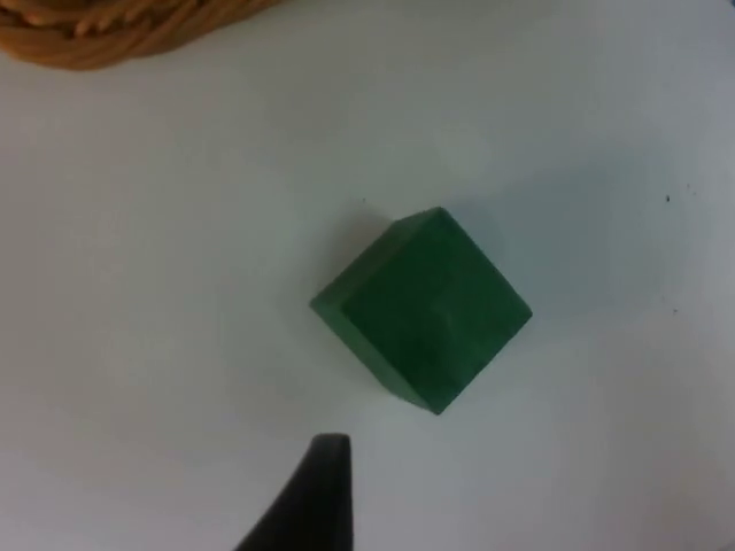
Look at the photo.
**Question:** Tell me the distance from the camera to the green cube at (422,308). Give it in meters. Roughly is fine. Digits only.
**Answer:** 0.22

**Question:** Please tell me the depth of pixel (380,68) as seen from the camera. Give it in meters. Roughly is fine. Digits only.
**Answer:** 0.27

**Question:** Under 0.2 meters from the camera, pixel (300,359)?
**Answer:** no

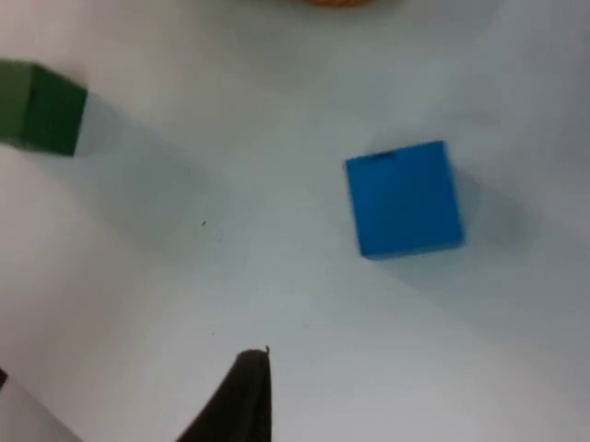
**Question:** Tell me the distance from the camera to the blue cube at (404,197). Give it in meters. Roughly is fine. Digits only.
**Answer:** 0.27

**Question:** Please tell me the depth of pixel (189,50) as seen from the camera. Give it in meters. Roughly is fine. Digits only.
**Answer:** 0.36

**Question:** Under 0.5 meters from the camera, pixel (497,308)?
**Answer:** yes

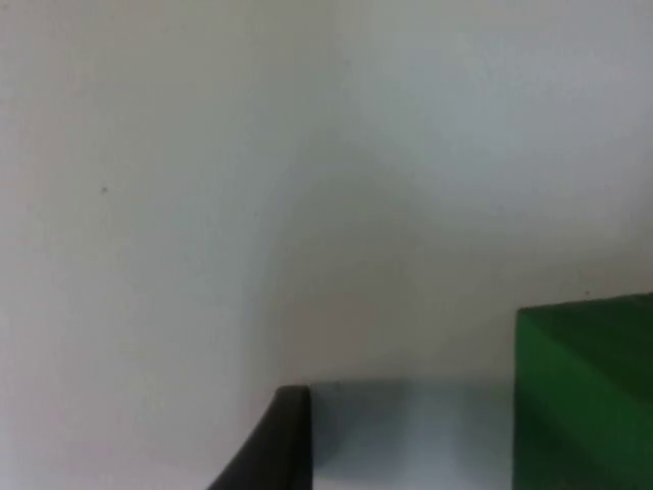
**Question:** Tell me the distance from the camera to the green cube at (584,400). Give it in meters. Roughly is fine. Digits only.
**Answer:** 0.10

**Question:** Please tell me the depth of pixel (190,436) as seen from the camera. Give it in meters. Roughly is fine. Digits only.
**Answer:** 0.12

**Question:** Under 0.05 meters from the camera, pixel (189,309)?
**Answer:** no

